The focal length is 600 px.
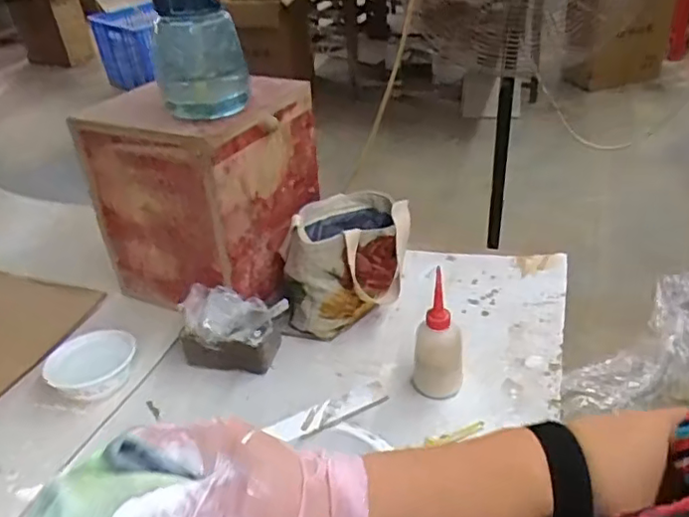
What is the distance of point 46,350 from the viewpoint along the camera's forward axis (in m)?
0.86

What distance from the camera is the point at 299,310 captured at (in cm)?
86.8

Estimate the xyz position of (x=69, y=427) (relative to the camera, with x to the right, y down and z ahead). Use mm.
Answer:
(-352, 216, 771)

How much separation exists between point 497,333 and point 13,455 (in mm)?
646

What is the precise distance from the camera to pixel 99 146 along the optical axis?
0.82 metres

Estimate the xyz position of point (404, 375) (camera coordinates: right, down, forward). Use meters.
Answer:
(0.082, 0.160, 0.824)

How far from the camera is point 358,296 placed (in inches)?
33.73

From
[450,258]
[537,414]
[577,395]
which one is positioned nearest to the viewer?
[537,414]

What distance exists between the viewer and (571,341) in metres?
1.70

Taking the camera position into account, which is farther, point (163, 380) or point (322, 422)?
point (163, 380)

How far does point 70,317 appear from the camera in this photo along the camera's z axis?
90.2 centimetres

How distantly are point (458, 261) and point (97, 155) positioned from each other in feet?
1.91

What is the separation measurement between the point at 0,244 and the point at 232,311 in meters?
0.69

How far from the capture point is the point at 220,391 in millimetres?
814

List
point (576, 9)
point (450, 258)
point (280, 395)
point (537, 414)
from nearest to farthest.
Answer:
point (537, 414)
point (280, 395)
point (450, 258)
point (576, 9)

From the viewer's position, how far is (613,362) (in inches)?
65.22

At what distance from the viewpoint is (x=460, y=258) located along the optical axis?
1016 mm

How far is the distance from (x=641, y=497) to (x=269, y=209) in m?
0.65

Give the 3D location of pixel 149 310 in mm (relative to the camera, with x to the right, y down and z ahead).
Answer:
(-310, 83, 958)

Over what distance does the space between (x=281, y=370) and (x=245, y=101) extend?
0.36m

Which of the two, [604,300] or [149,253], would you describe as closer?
[149,253]

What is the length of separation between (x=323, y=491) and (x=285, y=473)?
20 mm
